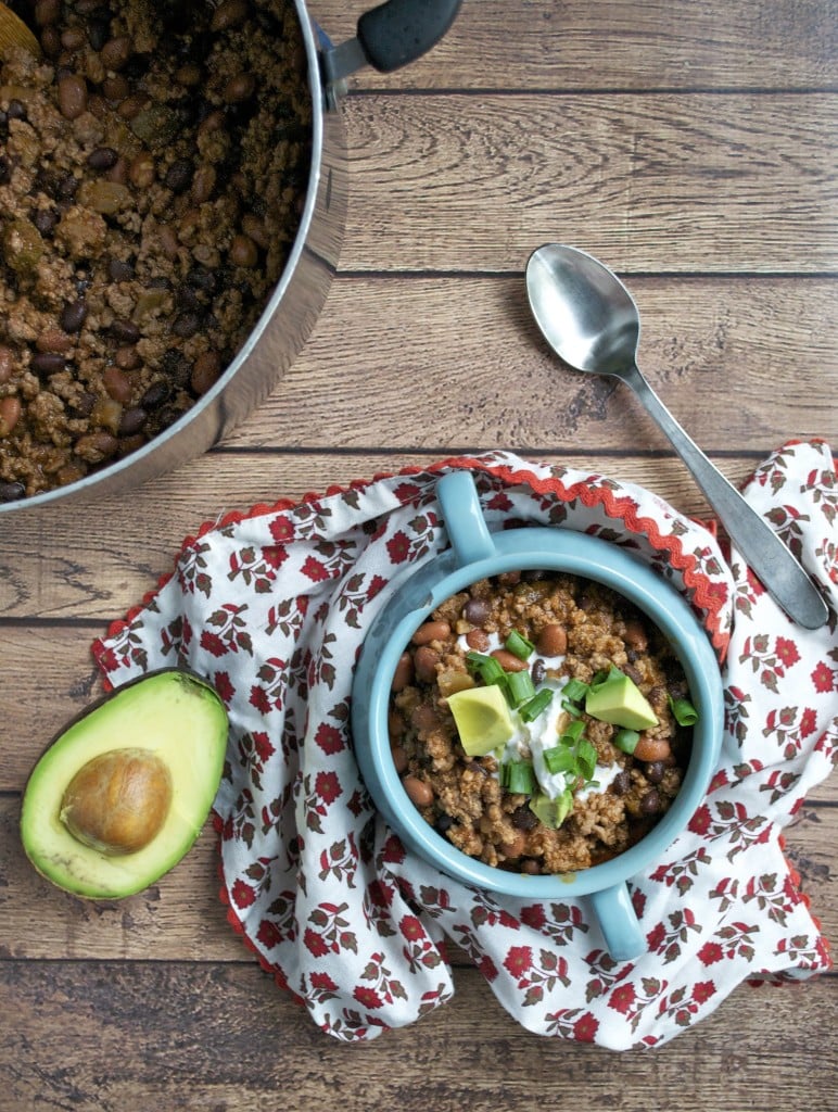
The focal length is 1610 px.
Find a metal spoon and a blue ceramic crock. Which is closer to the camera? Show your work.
Metal spoon: at (610, 351), depth ≈ 64.2 cm
Blue ceramic crock: at (509, 558), depth ≈ 57.5 cm
Comparison: 57.5 < 64.2
Closer: blue ceramic crock
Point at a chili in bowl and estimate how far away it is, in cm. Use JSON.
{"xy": [536, 715], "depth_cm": 56.7}
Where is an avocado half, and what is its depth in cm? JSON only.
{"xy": [127, 786], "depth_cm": 57.0}
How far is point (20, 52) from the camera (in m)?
0.613
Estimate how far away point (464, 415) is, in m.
0.648
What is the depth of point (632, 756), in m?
0.586
